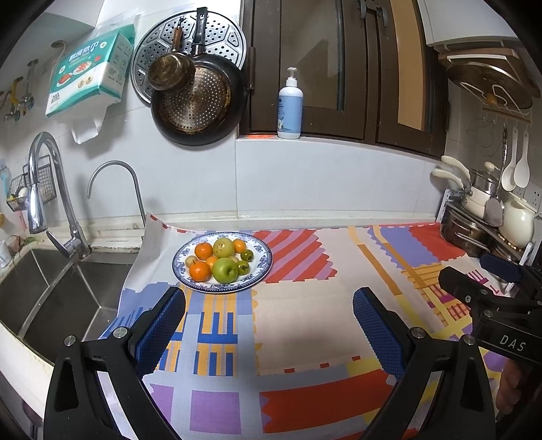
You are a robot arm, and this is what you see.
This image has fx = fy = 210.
In this picture, how far from the camera is point [357, 161], in cm? Answer in JSON.
=> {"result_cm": 51.3}
Where along the depth axis is the blue-rimmed plate located at [263, 268], counting from the camera, in cm? Answer in JSON.
=> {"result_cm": 41.6}
Checking: how far is point [278, 119] from my camera right now, in cm? Answer in JSON.
=> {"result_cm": 47.8}
